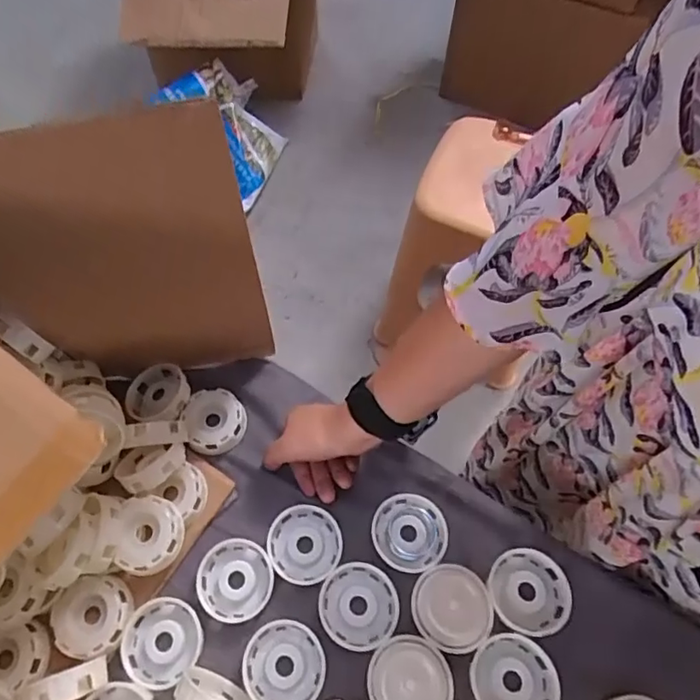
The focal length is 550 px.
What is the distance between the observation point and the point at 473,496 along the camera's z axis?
0.501m

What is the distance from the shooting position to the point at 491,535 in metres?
0.488

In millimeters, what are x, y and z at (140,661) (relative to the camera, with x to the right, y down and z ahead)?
(-166, 246, 431)

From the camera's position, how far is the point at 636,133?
0.251 meters

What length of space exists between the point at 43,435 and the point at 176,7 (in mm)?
1029

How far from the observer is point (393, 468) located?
50.4 centimetres

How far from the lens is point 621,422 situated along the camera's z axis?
1.497ft

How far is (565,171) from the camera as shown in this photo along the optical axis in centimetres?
29.0

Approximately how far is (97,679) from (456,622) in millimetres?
266

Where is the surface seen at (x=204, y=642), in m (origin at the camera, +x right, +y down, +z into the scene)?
(-0.116, 0.231, 0.435)

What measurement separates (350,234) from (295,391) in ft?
2.605

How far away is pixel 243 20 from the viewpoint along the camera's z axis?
0.973 m

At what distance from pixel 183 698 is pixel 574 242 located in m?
0.390

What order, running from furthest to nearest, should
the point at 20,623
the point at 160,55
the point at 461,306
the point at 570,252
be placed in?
the point at 160,55 > the point at 20,623 > the point at 461,306 > the point at 570,252

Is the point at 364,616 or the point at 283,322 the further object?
the point at 283,322

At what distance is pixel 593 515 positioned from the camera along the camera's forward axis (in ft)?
1.596

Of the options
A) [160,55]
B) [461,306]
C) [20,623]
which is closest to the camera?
[461,306]

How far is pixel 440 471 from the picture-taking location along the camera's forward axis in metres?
0.509

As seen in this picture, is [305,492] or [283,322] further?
[283,322]

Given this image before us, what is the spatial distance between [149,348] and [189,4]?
82.3cm

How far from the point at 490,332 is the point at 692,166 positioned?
0.454ft

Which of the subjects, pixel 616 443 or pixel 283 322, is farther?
pixel 283 322

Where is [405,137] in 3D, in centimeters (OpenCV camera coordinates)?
(12.6, -49.0, 126.8)
